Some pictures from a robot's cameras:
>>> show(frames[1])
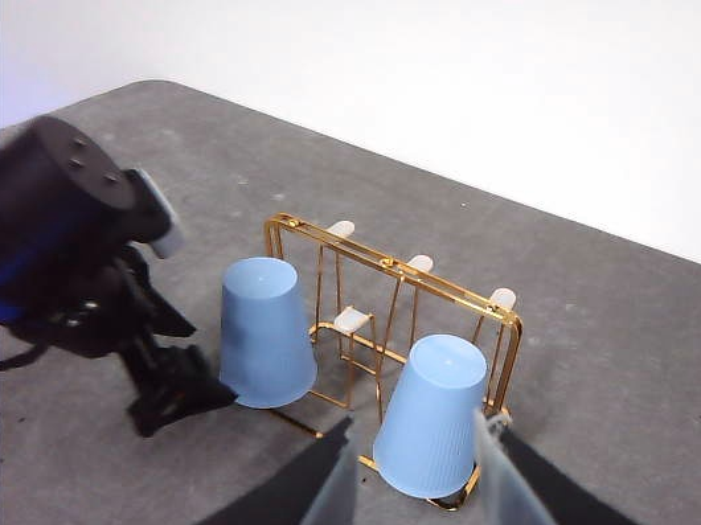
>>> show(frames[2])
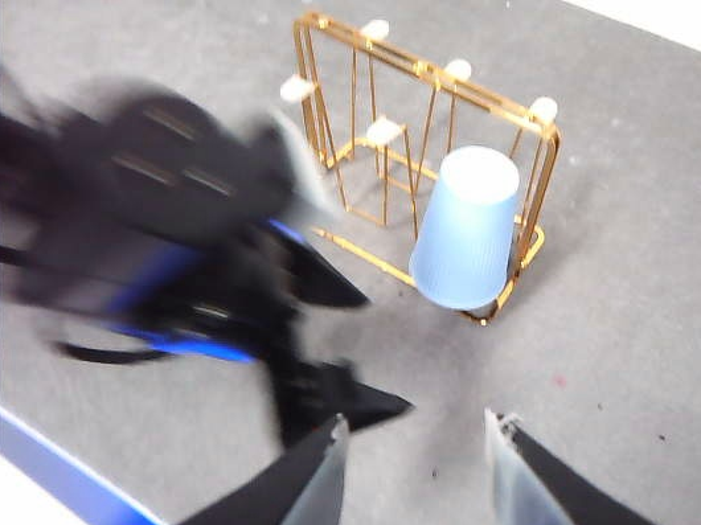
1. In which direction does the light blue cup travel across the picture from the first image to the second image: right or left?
right
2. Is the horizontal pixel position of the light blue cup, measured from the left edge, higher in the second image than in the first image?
yes
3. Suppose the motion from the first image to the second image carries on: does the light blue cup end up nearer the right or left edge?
right
